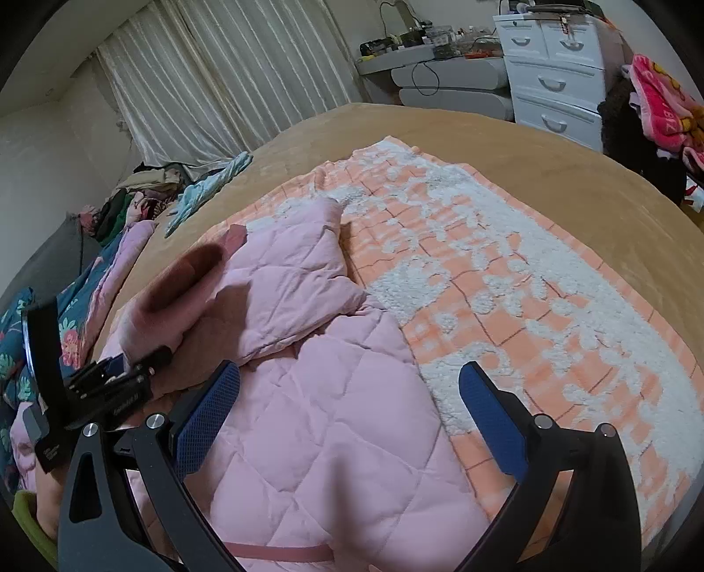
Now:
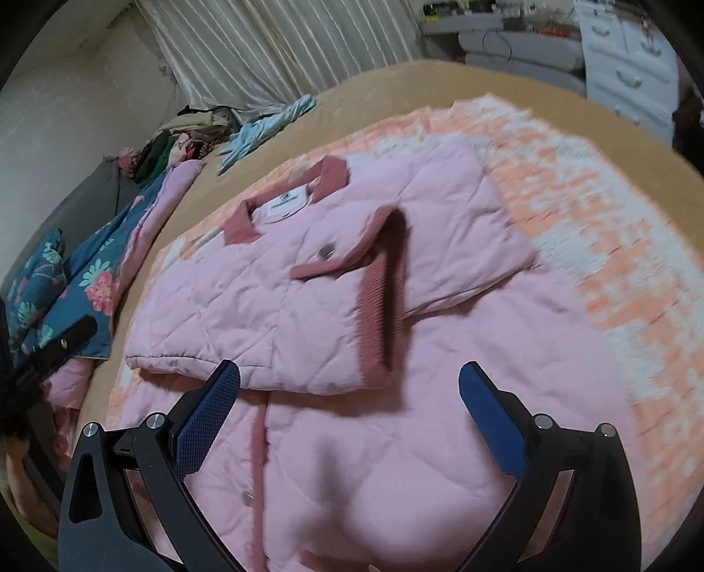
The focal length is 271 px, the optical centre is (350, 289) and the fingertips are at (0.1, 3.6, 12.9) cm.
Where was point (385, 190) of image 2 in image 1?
[250, 258]
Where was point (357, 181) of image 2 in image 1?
[242, 248]
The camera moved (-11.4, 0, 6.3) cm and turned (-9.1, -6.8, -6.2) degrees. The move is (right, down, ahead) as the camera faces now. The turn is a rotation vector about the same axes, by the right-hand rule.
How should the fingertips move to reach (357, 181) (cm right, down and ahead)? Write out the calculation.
Same point in image 1: (242, 248)
Lens distortion: too large to triangulate
Depth by eye ≈ 29.5 cm
Right of the camera ≈ 0.8 cm
Down from the camera ≈ -12.4 cm
From the fingertips = (right, down, depth) - fingertips = (0.8, -12.4, 29.5) - (0.1, 3.6, 12.9) = (0.7, -16.0, 16.6) cm
Between the fingers? no
